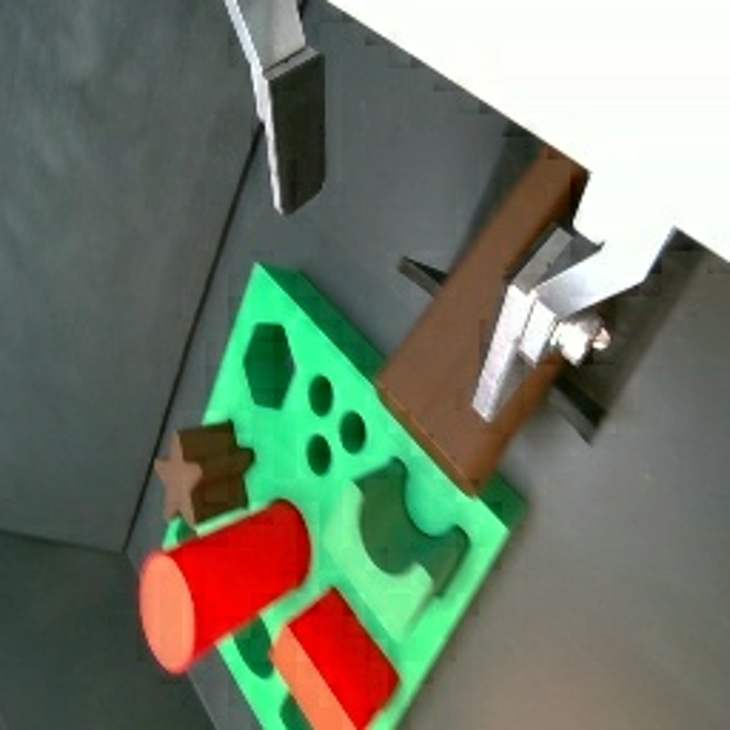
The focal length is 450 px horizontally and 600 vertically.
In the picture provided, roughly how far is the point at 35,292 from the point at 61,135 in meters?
0.114

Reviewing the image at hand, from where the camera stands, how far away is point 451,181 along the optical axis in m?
0.311

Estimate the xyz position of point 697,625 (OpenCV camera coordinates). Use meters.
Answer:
(0.187, 0.106, 0.243)

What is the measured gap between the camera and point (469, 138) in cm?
30.4

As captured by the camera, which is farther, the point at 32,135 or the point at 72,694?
the point at 72,694

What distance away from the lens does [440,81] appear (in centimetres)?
31.5

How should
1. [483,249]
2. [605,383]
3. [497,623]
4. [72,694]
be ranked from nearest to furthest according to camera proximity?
[483,249]
[605,383]
[497,623]
[72,694]

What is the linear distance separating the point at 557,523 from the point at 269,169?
317mm

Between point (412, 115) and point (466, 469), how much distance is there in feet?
0.709

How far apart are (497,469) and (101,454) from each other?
1.372ft

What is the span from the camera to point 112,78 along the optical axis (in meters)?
0.363

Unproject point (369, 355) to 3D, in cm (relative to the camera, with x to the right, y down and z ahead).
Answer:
(0.9, -0.7, 33.2)

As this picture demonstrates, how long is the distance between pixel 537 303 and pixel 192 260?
1.269 ft

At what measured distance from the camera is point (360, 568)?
0.241m

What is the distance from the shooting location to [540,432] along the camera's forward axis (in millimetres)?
284

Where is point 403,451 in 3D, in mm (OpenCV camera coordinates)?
(29, 40, 281)

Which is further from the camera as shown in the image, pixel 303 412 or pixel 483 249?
pixel 303 412

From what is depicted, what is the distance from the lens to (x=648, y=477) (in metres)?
0.253

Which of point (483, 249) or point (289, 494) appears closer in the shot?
point (483, 249)

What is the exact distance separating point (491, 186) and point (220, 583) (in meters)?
0.250

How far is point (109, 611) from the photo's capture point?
491 mm

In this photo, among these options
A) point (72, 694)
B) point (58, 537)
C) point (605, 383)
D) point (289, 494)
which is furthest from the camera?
point (58, 537)

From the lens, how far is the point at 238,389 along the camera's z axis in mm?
359
